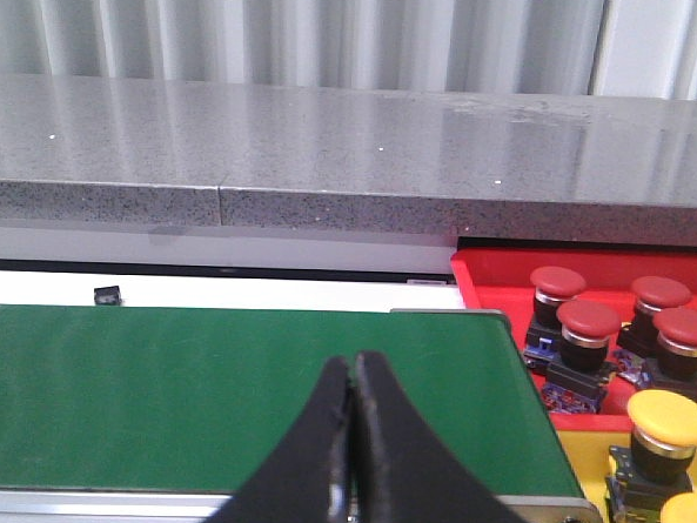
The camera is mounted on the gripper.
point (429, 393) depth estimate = 31 centimetres
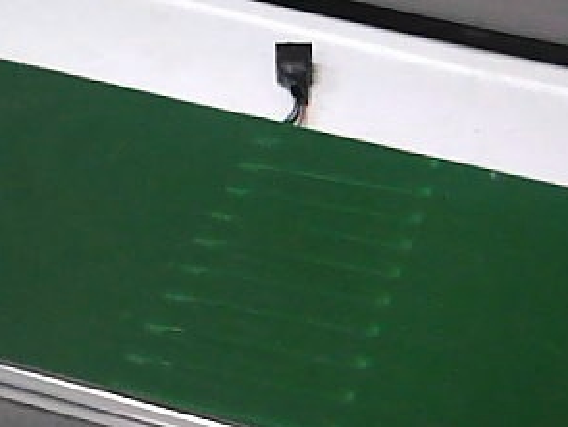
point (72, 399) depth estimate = 33 centimetres
